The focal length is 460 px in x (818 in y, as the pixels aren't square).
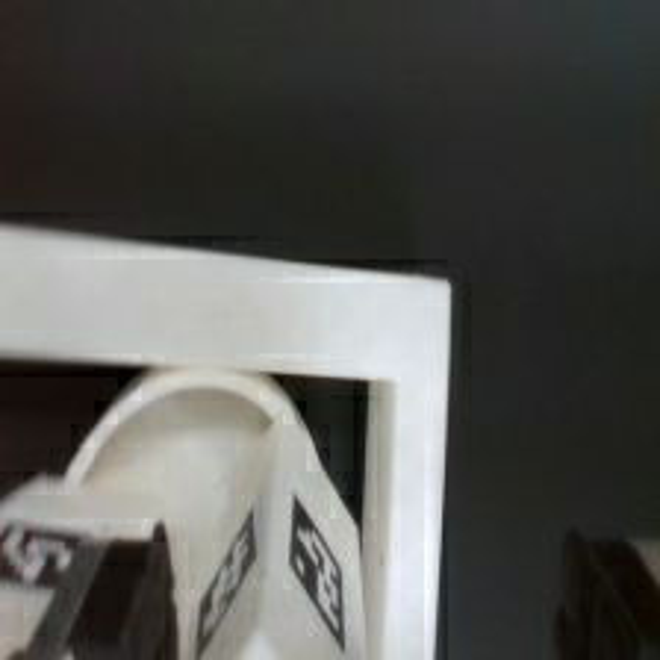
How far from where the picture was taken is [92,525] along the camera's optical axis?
125mm

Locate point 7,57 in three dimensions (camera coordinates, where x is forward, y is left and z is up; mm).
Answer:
(153, 108, 50)

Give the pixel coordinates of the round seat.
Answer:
[184,396]

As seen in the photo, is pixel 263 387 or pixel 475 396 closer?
pixel 263 387

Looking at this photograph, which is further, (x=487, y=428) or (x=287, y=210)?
(x=487, y=428)

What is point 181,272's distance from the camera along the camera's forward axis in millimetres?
140

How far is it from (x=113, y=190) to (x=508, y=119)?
15.6 cm

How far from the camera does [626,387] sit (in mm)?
218

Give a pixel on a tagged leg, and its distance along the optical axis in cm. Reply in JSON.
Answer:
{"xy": [272, 561], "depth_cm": 10.3}

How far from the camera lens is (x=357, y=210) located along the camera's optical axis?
18.4cm

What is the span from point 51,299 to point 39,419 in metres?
0.043

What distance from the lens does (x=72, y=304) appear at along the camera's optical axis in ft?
0.439

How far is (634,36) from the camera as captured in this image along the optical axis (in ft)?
0.687

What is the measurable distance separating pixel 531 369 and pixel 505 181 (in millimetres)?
49

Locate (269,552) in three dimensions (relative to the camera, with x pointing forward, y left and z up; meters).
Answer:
(0.104, 0.015, -0.029)

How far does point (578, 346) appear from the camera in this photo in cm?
21.1

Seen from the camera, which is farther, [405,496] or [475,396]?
[475,396]

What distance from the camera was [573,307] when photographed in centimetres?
20.9

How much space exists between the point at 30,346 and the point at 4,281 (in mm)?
12
